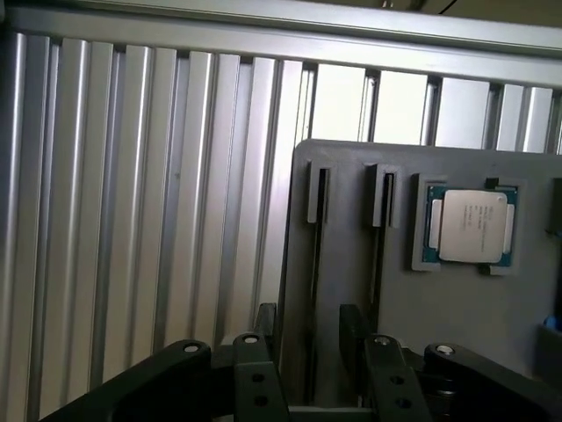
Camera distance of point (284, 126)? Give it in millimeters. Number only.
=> 220
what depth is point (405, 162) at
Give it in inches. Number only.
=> 8.4
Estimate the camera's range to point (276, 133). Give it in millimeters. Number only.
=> 221
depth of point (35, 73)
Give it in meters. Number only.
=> 0.216
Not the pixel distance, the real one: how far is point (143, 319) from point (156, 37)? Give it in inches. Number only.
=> 7.1
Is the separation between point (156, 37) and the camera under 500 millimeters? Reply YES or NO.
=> YES.
